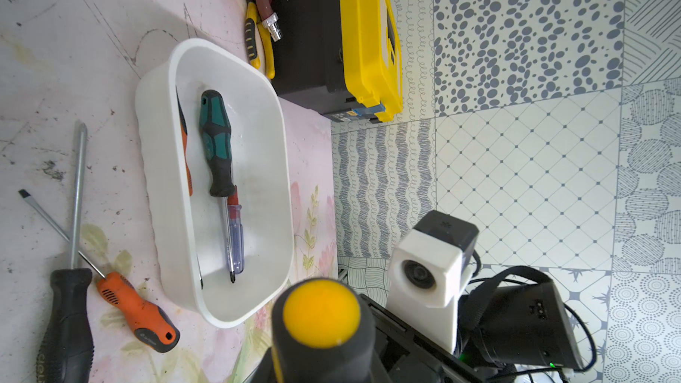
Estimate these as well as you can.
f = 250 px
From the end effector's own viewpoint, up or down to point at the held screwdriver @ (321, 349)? up
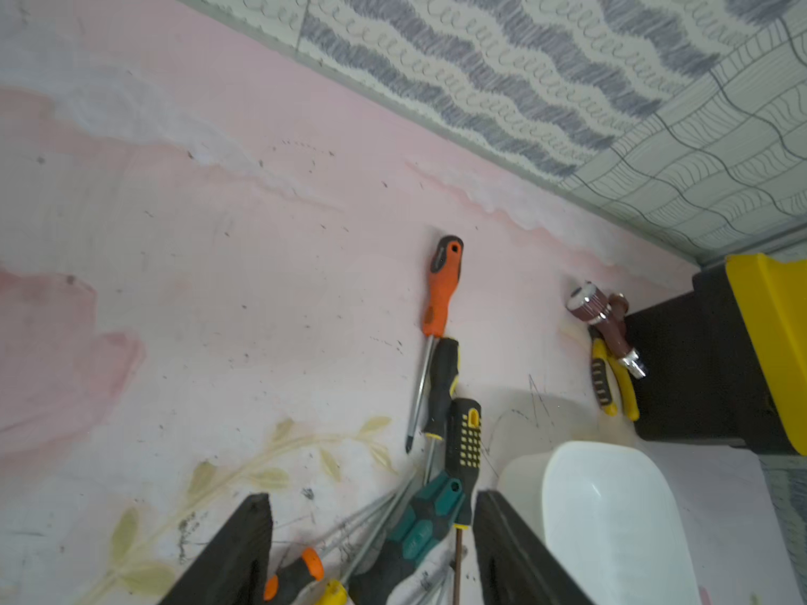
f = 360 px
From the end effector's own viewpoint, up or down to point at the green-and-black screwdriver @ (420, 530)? down
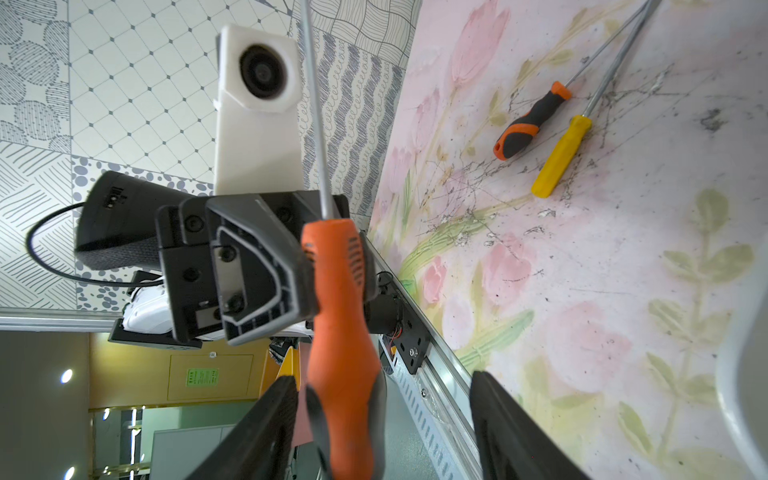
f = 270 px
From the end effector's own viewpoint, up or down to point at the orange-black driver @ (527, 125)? up
